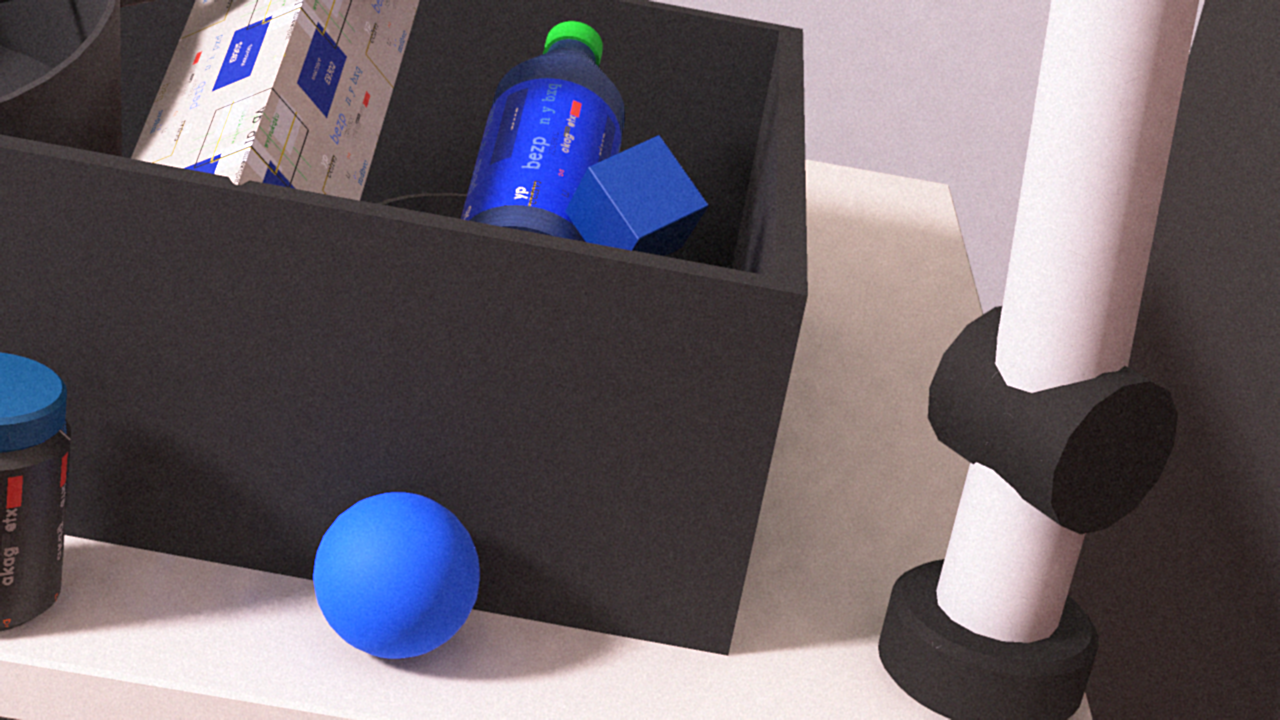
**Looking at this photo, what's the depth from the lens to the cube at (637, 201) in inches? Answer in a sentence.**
The estimated depth of the cube at (637, 201) from the camera is 37.0 inches.

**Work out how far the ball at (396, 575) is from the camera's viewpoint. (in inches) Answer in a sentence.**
Along the camera's viewing axis, the ball at (396, 575) is 32.5 inches out.

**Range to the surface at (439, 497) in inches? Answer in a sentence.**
The z-distance from the camera to the surface at (439, 497) is 34.9 inches.

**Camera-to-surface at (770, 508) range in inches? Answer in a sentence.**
From the viewpoint of this photo, the surface at (770, 508) is 40.9 inches away.

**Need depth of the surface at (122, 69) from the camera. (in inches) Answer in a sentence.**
In this image, the depth of the surface at (122, 69) is roughly 48.3 inches.

